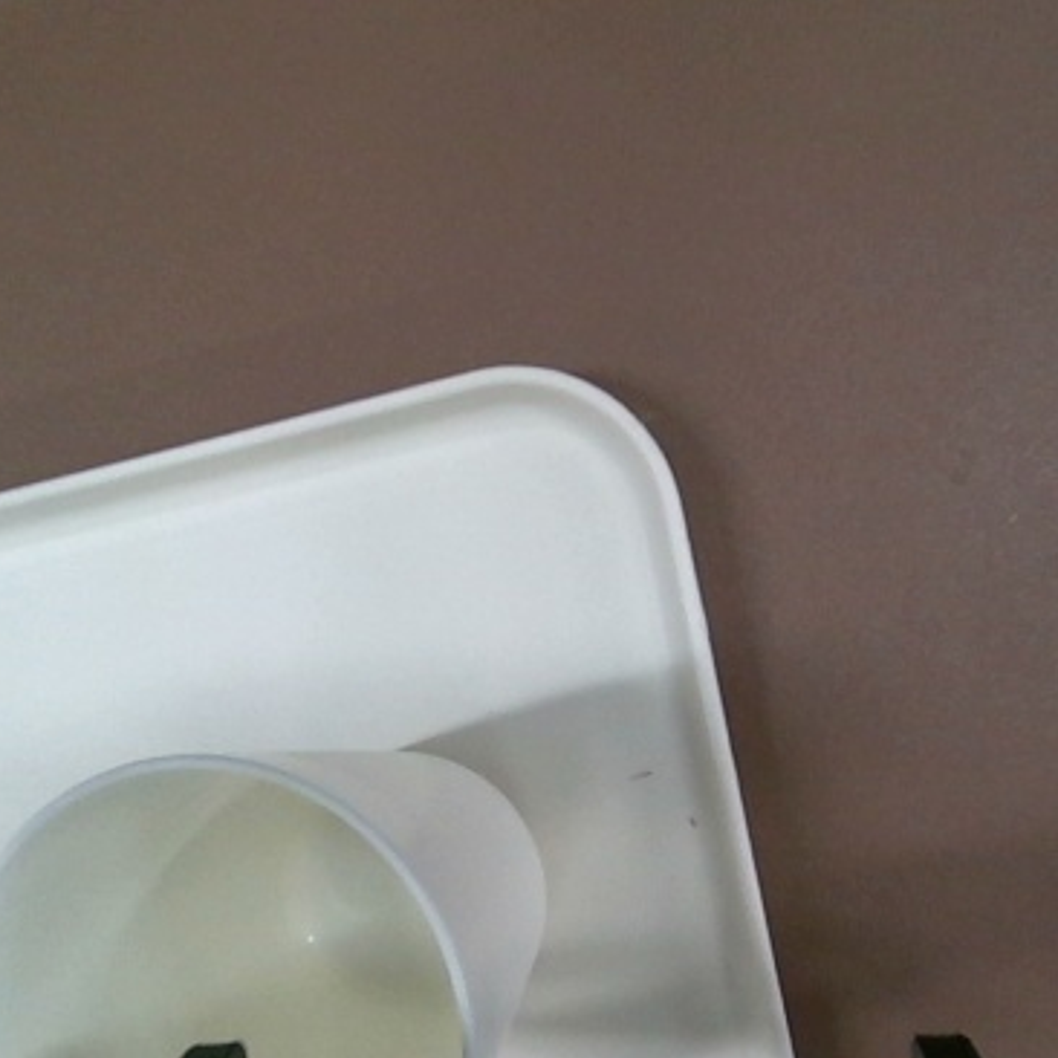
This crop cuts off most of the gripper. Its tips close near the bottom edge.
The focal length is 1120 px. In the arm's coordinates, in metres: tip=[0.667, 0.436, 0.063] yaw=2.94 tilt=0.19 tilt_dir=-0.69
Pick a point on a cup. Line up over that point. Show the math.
Cup: at (330, 912)
Going straight down, the gripper lands at: (650, 939)
Gap right in the image: about -0.066 m
Gap up in the image: about 0.005 m
Image right, in the arm's axes = (cos(yaw), sin(yaw)) = (cos(2.94), sin(2.94)) = (-0.980, 0.200)
Image up, in the arm's axes = (-sin(yaw), cos(yaw)) = (-0.200, -0.980)
Move = gap right * image right + gap up * image up = -0.066 * (-0.980, 0.200) + 0.005 * (-0.200, -0.980) = (0.064, -0.018) m
Target = tip + move = (0.667, 0.436) + (0.064, -0.018) = (0.731, 0.418) m
Distance to move = sqrt(0.064^2 + (-0.018)^2) = 0.066 m
Lined up to begin with (within 0.02 m)? 0.066 >= 0.02, so no
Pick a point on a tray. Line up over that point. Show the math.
Tray: at (446, 570)
Going straight down, the gripper lands at: (650, 939)
Gap right in the image: about -0.041 m
Gap up in the image: about 0.074 m
Image right, in the arm's axes = (cos(yaw), sin(yaw)) = (cos(2.94), sin(2.94)) = (-0.980, 0.200)
Image up, in the arm's axes = (-sin(yaw), cos(yaw)) = (-0.200, -0.980)
Move = gap right * image right + gap up * image up = -0.041 * (-0.980, 0.200) + 0.074 * (-0.200, -0.980) = (0.025, -0.081) m
Target = tip + move = (0.667, 0.436) + (0.025, -0.081) = (0.692, 0.355) m
Distance to move = sqrt(0.025^2 + (-0.081)^2) = 0.085 m
Lined up to begin with (within 0.02 m)? 0.085 >= 0.02, so no
